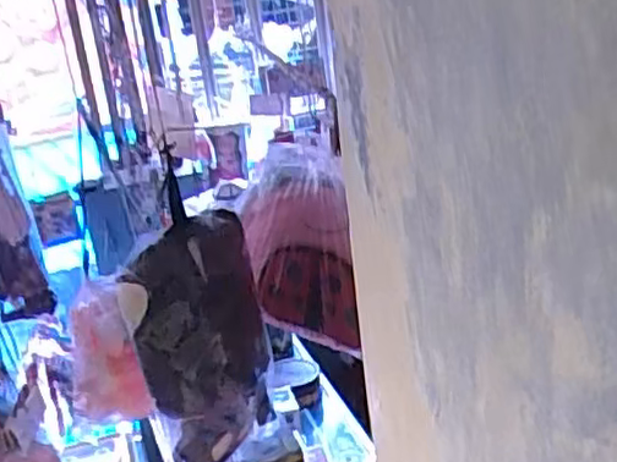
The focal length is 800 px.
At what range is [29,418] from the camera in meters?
1.368

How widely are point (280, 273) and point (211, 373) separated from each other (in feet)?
0.857

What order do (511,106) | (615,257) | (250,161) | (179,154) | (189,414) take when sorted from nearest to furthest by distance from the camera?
(615,257), (511,106), (189,414), (179,154), (250,161)

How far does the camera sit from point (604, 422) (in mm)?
243

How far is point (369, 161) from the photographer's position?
395 millimetres

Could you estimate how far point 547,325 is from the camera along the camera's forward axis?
0.262m

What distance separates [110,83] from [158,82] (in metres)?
0.230

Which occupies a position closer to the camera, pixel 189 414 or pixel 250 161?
pixel 189 414

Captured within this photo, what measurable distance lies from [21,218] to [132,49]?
89.8cm

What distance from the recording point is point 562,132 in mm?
234

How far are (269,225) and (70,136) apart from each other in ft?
5.366

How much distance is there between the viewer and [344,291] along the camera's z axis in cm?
140.0

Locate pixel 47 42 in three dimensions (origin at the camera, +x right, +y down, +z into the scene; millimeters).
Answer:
(-847, -613, 2640)

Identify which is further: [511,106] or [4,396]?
[4,396]

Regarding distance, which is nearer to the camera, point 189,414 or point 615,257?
point 615,257

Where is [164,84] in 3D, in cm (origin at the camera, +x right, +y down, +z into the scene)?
(-45.4, -46.2, 255.5)

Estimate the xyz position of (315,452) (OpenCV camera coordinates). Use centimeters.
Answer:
(1.6, 54.5, 194.2)

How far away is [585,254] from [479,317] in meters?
0.084

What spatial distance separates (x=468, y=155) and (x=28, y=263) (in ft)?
5.324

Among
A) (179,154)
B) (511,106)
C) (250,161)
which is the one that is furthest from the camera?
(250,161)

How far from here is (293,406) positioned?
7.742 ft

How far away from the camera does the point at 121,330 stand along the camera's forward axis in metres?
1.296

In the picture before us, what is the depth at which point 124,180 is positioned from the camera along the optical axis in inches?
104.56
